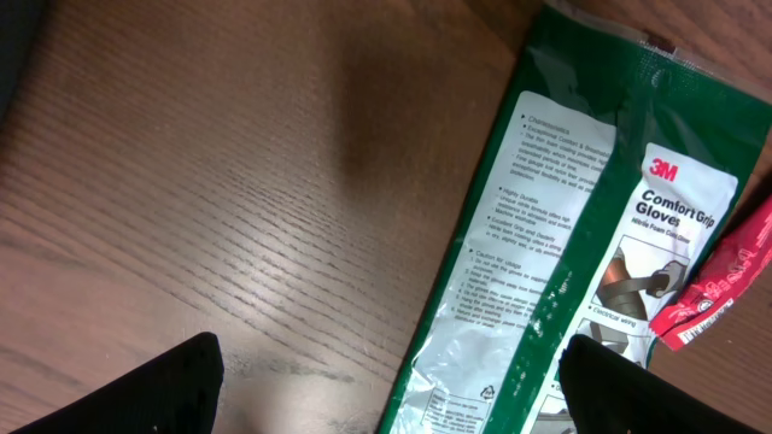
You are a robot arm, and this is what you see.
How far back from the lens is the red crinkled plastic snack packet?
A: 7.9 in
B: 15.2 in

A

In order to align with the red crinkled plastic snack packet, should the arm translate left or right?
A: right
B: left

A

